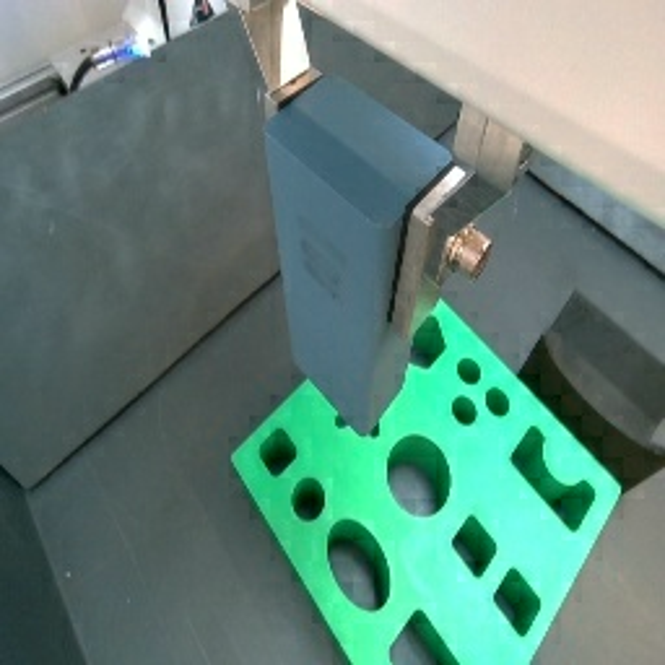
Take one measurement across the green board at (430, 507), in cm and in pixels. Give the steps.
True span ~ 22.9 cm
Edges: (322, 611), (538, 405)
Apparent span = sqrt((538 - 322)**2 + (611 - 405)**2) = 298 px
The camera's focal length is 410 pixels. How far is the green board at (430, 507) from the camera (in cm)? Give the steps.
Distance = focal length * true span / apparent span = 410 * 22.9 / 298 = 31.5 cm
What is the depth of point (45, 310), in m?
0.35
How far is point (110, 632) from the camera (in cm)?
32.9
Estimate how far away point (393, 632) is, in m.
0.29
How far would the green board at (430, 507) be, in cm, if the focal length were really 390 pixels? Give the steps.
Distance = focal length * true span / apparent span = 390 * 22.9 / 298 = 30.0 cm
